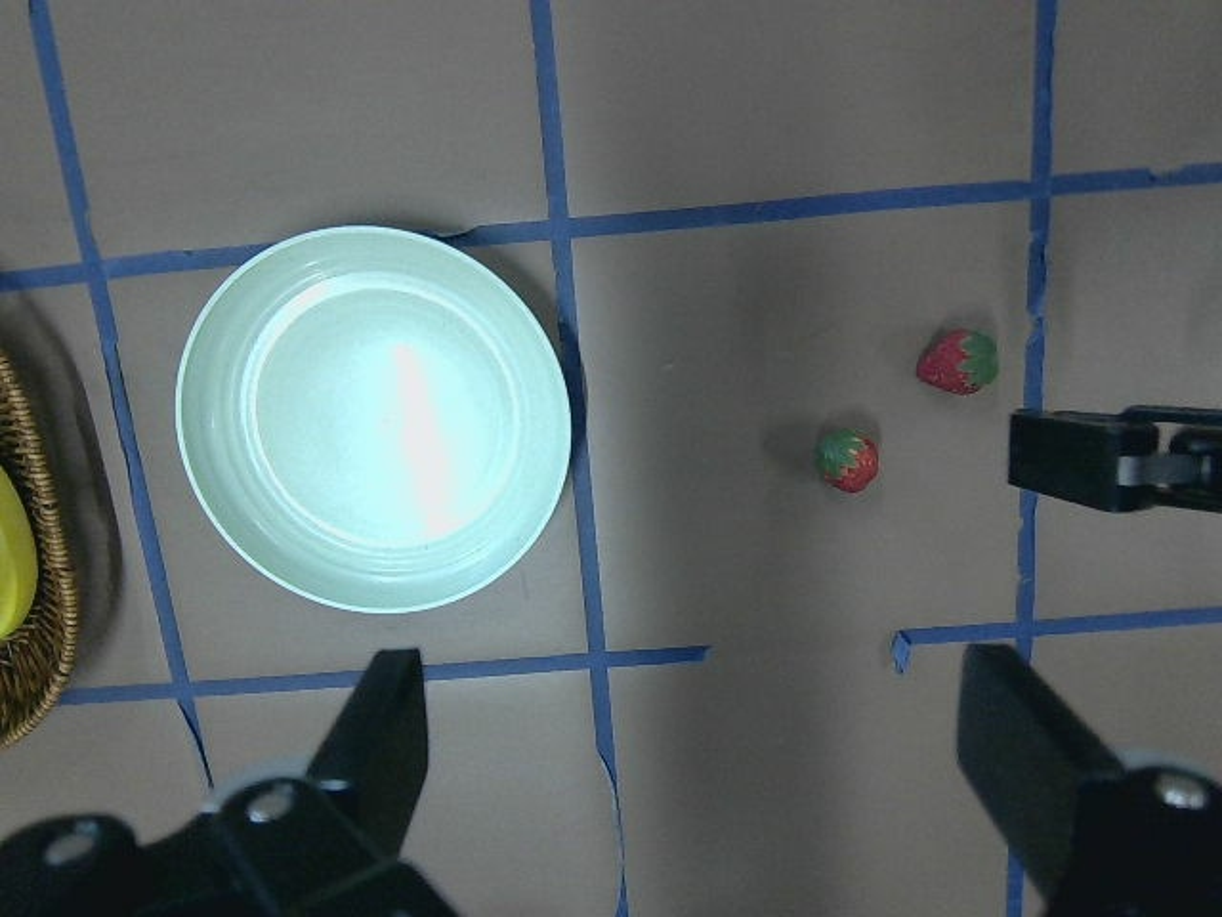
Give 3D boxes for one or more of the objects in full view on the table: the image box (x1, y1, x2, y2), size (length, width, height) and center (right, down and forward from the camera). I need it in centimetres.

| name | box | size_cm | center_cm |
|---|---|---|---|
| red strawberry | [916, 329, 999, 395] | [3.1, 3.0, 3.2] | [17.3, -4.9, 44.4] |
| red strawberry | [817, 430, 878, 493] | [2.8, 2.7, 3.2] | [11.9, -0.1, 45.7] |
| light green plate | [176, 227, 571, 611] | [19.2, 19.2, 2.2] | [-12.0, -1.8, 46.4] |

